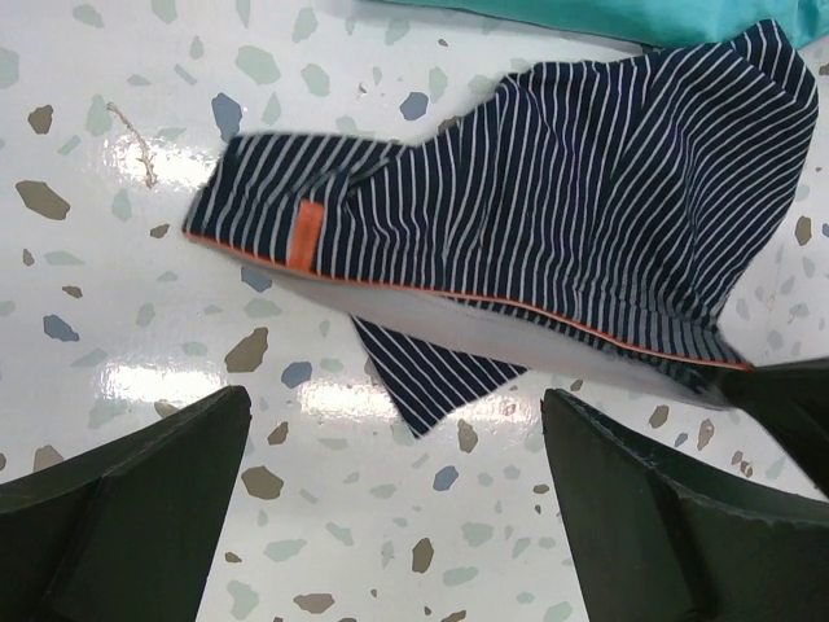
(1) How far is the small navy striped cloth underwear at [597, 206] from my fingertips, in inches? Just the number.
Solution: 7.2
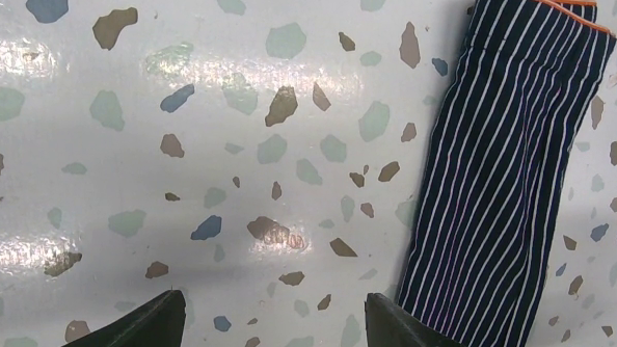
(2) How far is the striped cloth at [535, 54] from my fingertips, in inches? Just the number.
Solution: 7.4
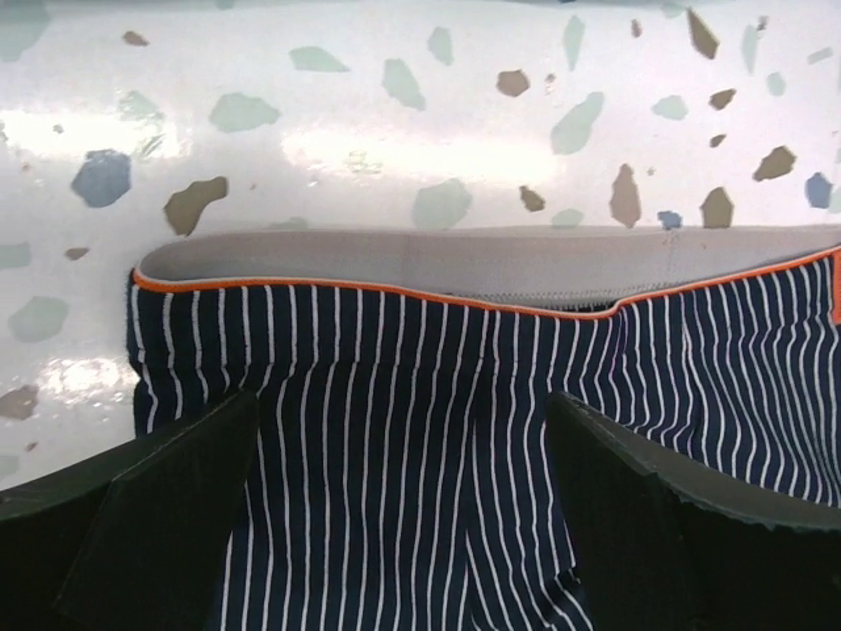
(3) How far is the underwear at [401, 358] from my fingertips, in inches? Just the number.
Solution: 0.6
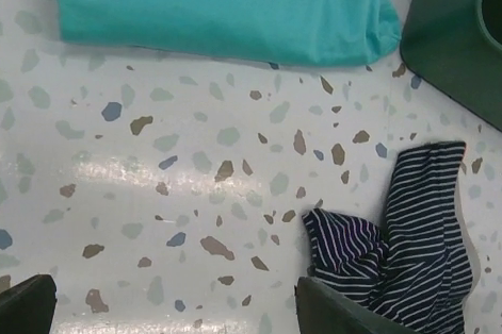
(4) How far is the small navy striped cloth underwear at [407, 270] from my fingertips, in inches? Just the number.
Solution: 11.7
